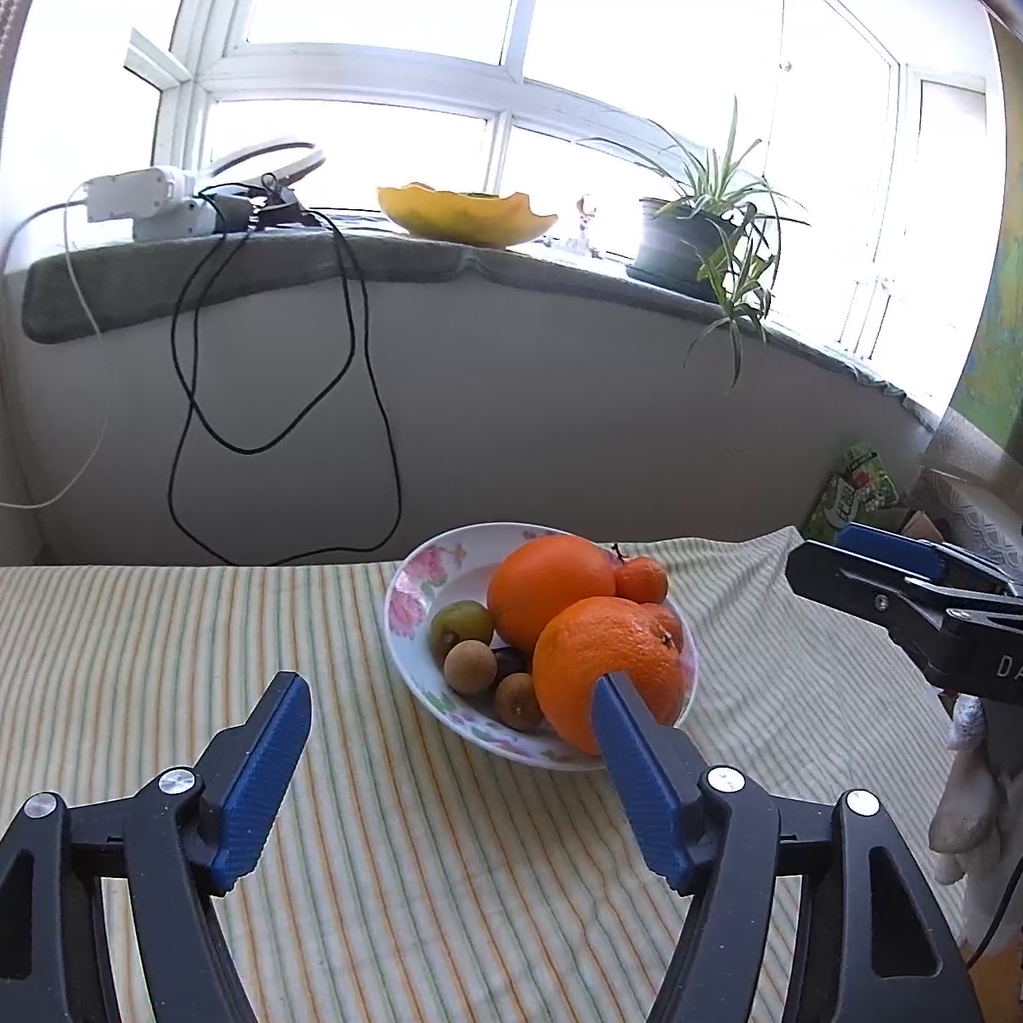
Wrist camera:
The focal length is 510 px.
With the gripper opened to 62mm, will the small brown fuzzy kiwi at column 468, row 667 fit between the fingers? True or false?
True
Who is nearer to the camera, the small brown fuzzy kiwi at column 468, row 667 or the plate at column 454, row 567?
The small brown fuzzy kiwi
